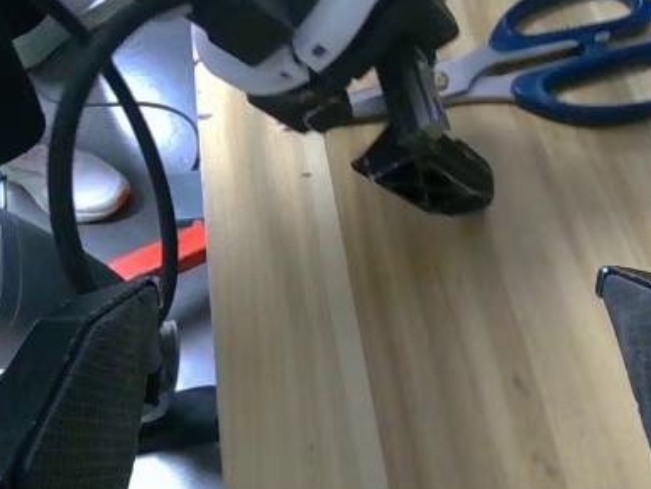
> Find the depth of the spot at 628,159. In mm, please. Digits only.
267
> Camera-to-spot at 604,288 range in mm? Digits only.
110
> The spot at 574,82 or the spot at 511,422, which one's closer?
spot at 511,422
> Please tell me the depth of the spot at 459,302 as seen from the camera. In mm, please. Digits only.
249
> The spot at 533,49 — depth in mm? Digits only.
286
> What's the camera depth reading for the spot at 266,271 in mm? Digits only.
267
